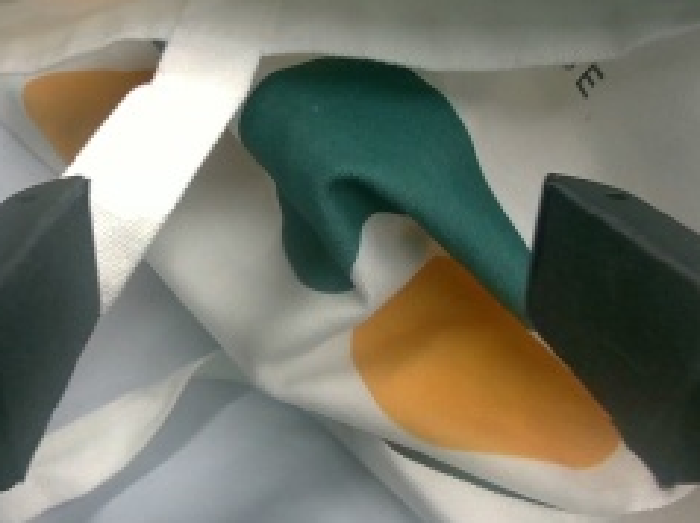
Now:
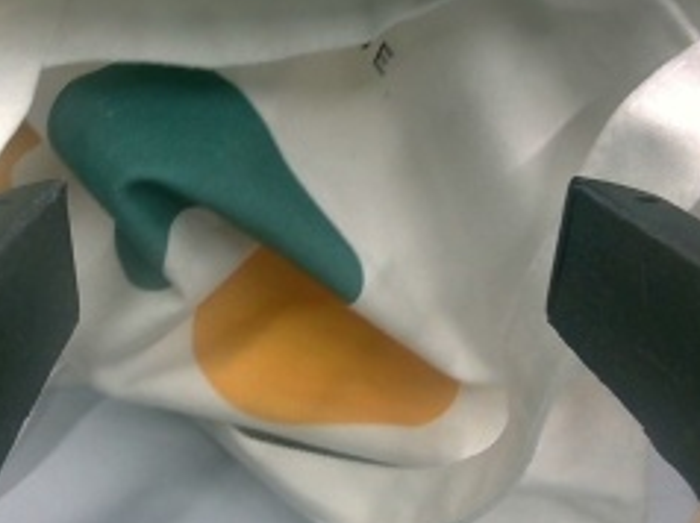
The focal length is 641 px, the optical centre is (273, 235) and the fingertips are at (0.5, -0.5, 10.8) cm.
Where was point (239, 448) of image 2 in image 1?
[388, 464]
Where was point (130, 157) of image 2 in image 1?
[337, 153]
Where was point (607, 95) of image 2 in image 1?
out of view
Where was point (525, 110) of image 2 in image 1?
out of view
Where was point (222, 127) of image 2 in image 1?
[427, 133]
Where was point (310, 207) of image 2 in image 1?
[506, 224]
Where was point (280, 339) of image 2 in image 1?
[442, 357]
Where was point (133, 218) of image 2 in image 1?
[330, 217]
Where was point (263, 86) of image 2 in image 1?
[466, 96]
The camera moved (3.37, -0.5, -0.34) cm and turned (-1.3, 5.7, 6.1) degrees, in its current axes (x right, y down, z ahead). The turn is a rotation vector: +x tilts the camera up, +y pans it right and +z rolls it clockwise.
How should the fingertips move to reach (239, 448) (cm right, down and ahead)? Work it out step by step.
Match in image 1: (388, 464)
Lens distortion: small
Corrected for the turn = (388, 464) rotated by (1.3, -5.7, -6.1) degrees = (345, 435)
Shift in x = 345 - 239 = 106 px
Pixels from centre = 345 - 273 = 72 px
Depth = (focal length * move right - pixels from centre * move ahead) / shift = (641 * 3.37 - 72 * (-0.34)) / 106 = (2160.17 - (-24.48)) / 106 = 2184.65 / 106 = 20.6 cm
Right of the camera = (x - centre x) * depth / focal length = (239 - 273) * 20.6 / 641 = -1.1 cm
Down from the camera = (y - centre y) * depth / focal length = (448 - 235) * 20.6 / 641 = 6.8 cm
From the fingertips = (right, down, depth) - fingertips = (-1.1, 6.8, 20.6) - (0.5, -0.5, 10.8) = (-1.6, 7.3, 9.8) cm
Between the fingers? no
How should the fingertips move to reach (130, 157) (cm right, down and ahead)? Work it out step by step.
Match in image 1: (337, 153)
Lens distortion: small
Corrected for the turn = (337, 153) rotated by (1.3, -5.7, -6.1) degrees = (263, 136)
Shift in x = 263 - 130 = 133 px
Pixels from centre = 263 - 273 = -10 px
Depth = (focal length * move right - pixels from centre * move ahead) / shift = (641 * 3.37 - (-10) * (-0.34)) / 133 = (2160.17 - 3.4) / 133 = 2156.77 / 133 = 16.2 cm
Right of the camera = (x - centre x) * depth / focal length = (130 - 273) * 16.2 / 641 = -3.6 cm
Down from the camera = (y - centre y) * depth / focal length = (157 - 235) * 16.2 / 641 = -2.0 cm
From the fingertips = (right, down, depth) - fingertips = (-3.6, -2.0, 16.2) - (0.5, -0.5, 10.8) = (-4.1, -1.5, 5.4) cm
Between the fingers? no
